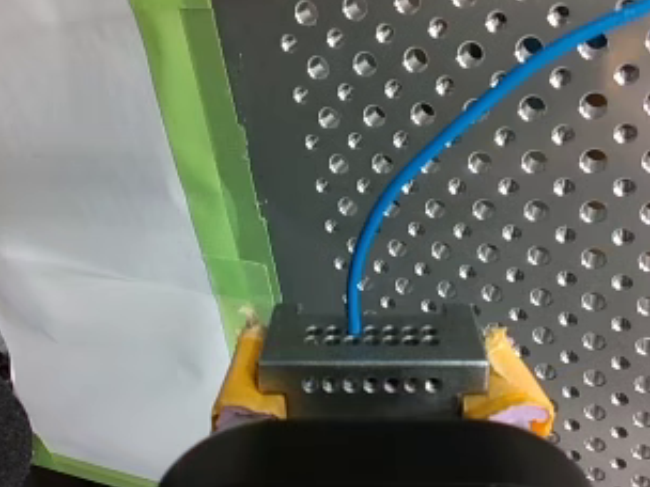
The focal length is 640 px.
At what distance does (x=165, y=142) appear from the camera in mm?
310

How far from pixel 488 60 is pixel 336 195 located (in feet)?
0.29

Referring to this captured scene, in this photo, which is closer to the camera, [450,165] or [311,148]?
[450,165]

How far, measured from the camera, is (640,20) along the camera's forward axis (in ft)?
0.64

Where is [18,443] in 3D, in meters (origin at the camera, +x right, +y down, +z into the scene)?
(-0.255, 0.167, 0.548)

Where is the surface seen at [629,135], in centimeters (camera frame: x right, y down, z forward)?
(10.3, -3.7, 21.4)

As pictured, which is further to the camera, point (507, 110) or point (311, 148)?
point (311, 148)

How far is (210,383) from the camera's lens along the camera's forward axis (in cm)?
39.7

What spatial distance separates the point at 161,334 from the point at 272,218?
0.14 meters

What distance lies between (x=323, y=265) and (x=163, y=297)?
0.12m

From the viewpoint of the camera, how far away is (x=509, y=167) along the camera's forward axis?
23.7cm

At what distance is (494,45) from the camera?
21.8cm

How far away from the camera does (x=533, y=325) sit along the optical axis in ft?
0.88

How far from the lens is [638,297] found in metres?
0.24

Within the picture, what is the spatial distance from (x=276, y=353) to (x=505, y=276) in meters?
0.17

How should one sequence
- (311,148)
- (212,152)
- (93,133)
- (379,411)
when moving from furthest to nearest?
(93,133) → (212,152) → (311,148) → (379,411)

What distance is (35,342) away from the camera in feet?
1.61

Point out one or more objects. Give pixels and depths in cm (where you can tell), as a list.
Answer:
- thin blue cable (356, 293)
- perforated metal bench (597, 253): 24.1 cm
